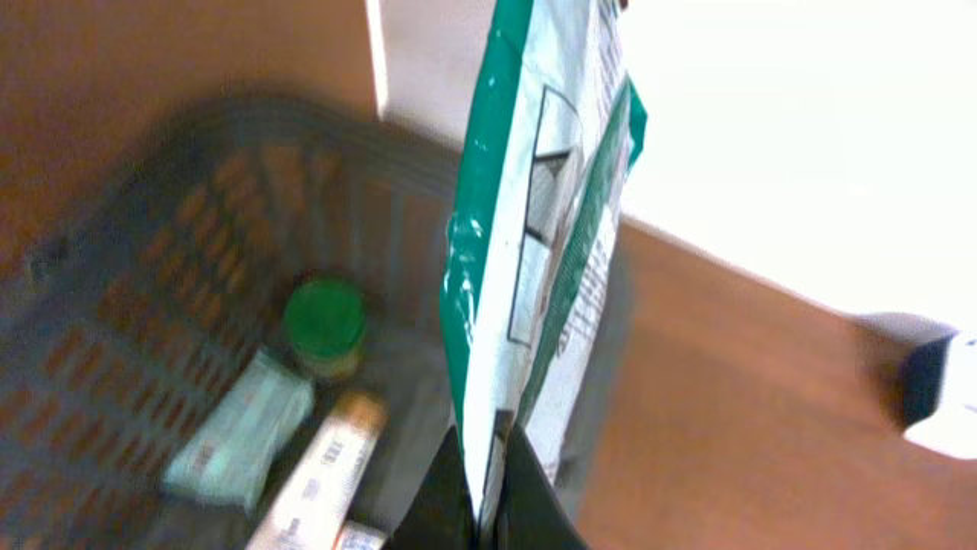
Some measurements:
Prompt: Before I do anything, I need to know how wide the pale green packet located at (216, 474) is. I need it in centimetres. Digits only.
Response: 6.5

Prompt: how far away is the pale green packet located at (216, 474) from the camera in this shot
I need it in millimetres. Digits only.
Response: 401

